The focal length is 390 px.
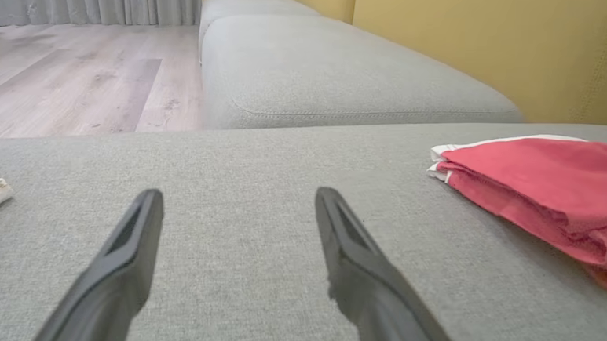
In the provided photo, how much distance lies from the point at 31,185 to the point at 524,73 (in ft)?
2.836

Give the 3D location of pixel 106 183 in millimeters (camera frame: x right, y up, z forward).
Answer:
(-162, -11, 295)

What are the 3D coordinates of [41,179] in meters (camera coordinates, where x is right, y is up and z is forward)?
(-0.220, -0.008, 0.292)

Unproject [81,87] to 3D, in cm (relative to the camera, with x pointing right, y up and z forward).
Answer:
(-102.5, 39.0, 163.4)

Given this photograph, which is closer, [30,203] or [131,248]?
[131,248]

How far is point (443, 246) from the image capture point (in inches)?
10.70

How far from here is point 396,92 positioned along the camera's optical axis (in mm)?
704

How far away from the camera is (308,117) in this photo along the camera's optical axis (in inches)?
24.83

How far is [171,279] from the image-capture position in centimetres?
21.6

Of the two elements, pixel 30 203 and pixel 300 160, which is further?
pixel 300 160

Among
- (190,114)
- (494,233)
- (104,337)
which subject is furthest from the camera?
(190,114)

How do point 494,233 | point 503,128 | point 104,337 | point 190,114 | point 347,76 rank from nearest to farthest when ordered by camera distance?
point 104,337
point 494,233
point 503,128
point 347,76
point 190,114

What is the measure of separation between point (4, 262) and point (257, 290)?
0.158 meters

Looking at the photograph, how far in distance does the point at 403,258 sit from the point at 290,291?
7.9cm

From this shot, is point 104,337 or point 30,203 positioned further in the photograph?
point 30,203

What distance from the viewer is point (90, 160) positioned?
1.085 ft

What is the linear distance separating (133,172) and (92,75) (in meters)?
1.840

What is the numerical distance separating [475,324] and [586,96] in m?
0.671

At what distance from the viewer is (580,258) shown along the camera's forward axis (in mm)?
243

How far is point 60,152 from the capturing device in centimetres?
34.4

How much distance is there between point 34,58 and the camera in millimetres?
2054

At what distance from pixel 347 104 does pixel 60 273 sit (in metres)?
0.529

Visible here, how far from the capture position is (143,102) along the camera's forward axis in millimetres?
1541
